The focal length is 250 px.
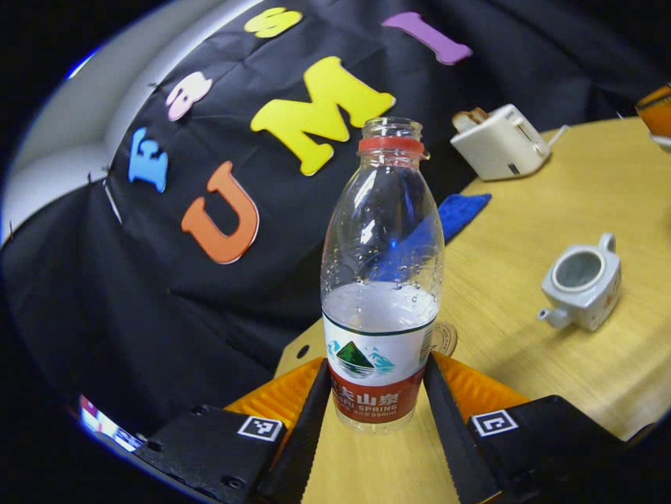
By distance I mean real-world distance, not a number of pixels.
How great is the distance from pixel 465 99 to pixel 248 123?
62.1 centimetres

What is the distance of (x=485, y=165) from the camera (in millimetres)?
446

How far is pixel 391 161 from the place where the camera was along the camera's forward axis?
9.7cm

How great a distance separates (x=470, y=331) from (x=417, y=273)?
0.196 meters

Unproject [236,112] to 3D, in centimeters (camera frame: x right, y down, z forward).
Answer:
(-32.7, -47.7, 60.5)

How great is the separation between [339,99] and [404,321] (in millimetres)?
661

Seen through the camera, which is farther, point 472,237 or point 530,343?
point 472,237

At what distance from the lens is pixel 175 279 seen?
75.5 cm

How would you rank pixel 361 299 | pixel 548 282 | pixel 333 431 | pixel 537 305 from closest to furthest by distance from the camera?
pixel 361 299
pixel 548 282
pixel 537 305
pixel 333 431

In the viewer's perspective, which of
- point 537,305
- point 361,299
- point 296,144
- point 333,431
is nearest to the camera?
point 361,299

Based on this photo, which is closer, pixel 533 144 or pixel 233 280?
pixel 533 144

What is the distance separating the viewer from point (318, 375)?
0.120m

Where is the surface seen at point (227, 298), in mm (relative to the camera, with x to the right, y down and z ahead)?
(-357, 167, 745)

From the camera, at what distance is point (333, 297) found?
10.7 cm

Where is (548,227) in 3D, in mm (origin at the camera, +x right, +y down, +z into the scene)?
(286, -40, 245)

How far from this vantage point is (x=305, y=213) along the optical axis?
0.631 m

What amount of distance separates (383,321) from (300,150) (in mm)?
603

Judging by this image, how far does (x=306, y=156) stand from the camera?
0.591m

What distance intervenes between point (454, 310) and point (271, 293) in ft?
1.851

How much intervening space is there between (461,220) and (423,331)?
16.30 inches

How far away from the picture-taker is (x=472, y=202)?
17.83 inches

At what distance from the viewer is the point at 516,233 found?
0.975 ft

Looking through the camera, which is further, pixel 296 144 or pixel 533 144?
pixel 296 144
